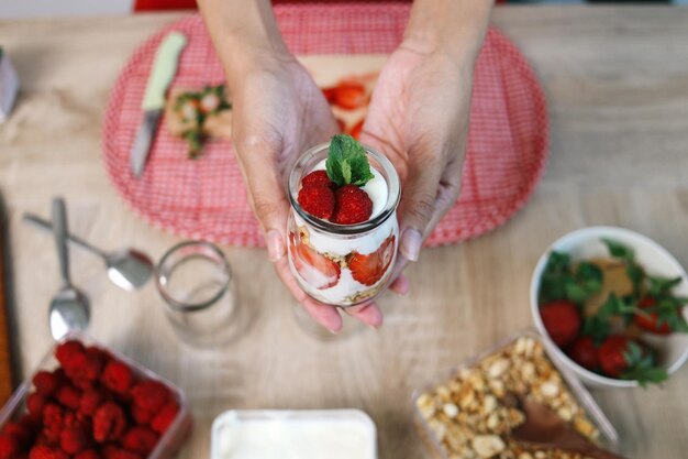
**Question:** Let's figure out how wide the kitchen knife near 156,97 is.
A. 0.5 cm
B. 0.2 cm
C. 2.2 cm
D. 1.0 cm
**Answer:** C.

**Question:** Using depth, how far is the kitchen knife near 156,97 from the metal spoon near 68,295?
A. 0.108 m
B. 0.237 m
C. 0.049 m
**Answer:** B.

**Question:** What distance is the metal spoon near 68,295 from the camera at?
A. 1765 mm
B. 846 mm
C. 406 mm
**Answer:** B.

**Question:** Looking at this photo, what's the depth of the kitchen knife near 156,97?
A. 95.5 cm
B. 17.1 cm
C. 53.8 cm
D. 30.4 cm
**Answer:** A.

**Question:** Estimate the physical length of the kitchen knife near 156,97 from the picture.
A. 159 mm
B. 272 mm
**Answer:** A.

